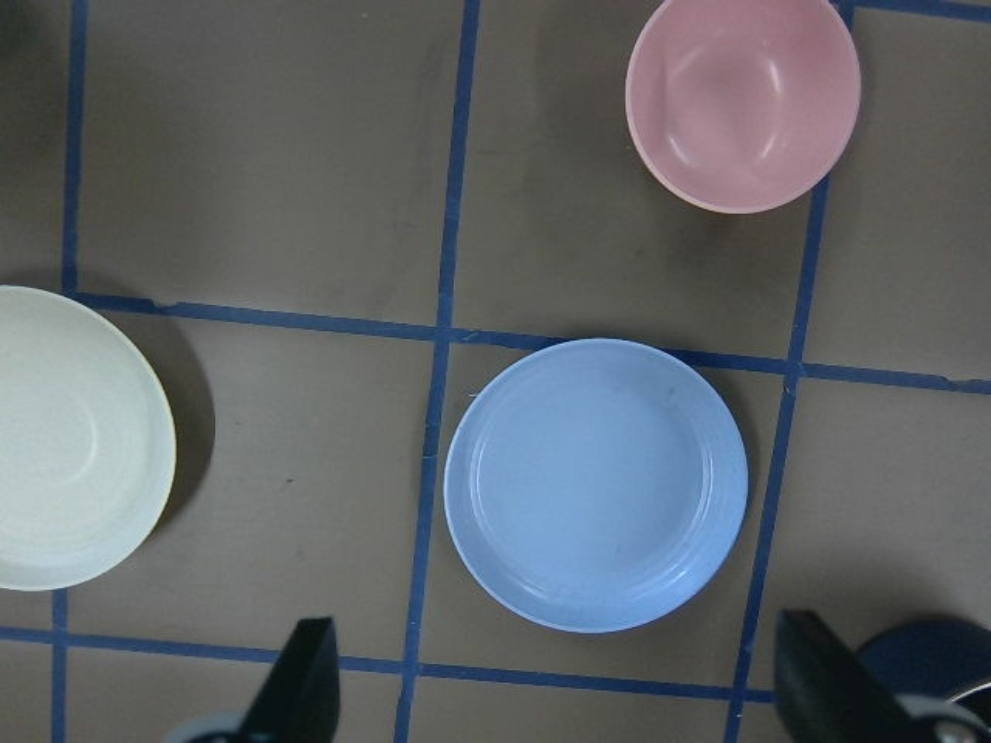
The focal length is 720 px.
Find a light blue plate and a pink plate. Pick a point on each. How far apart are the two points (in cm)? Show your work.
Light blue plate: pixel (596, 471), depth ~ 49.4 cm
Pink plate: pixel (740, 85), depth ~ 45.4 cm
Offset across the image ~ 26.3 cm
Depth offset = 49.4 - 45.4 = 4.0 cm
Distance = sqrt(offset across the image**2 + depth offset**2) = sqrt(26.3**2 + 4.0**2) = 26.6 cm
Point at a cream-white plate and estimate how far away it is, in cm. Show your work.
Location: (87, 432)
Opposite edges: (87, 308), (87, 579)
Span in the image = 579 - 308 = 271 px
Physical span ~ 17.9 cm
Distance = focal length * physical span / span in the image = 720 * 17.9 / 271 = 47.6 cm
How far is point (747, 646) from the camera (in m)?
0.52
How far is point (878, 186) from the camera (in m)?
0.47
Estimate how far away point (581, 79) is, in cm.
46.0
